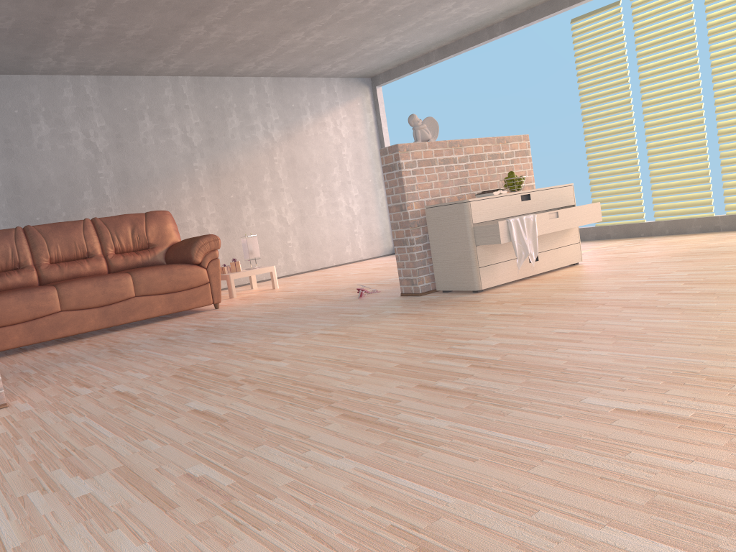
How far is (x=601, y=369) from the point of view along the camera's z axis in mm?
2078

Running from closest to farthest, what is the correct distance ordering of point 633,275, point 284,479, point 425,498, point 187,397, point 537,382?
1. point 425,498
2. point 284,479
3. point 537,382
4. point 187,397
5. point 633,275

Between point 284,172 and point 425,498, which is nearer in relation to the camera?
point 425,498

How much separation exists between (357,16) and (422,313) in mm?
3542

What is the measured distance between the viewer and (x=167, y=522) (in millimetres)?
1434

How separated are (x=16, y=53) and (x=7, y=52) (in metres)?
0.09

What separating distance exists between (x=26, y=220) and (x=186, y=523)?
5746 millimetres

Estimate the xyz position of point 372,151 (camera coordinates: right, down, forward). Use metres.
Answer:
(0.06, -1.73, 8.83)

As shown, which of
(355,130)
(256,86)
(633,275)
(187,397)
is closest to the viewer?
(187,397)

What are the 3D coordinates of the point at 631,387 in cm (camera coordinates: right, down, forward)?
(77, 33, 187)

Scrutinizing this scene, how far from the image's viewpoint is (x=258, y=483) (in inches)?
62.1

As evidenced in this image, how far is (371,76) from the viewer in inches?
344

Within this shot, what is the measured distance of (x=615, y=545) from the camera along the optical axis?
1.08 meters

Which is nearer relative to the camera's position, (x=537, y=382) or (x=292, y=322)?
(x=537, y=382)

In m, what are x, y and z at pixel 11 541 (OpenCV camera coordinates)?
(-0.82, 0.61, 1.46)

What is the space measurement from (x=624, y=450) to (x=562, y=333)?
4.15 ft

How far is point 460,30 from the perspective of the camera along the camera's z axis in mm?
7080

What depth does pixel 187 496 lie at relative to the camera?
61.7 inches

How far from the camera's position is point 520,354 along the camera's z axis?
7.98 ft

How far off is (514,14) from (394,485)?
643cm

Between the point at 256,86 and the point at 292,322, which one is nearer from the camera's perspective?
the point at 292,322

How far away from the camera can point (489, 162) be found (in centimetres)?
488

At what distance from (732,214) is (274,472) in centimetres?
522
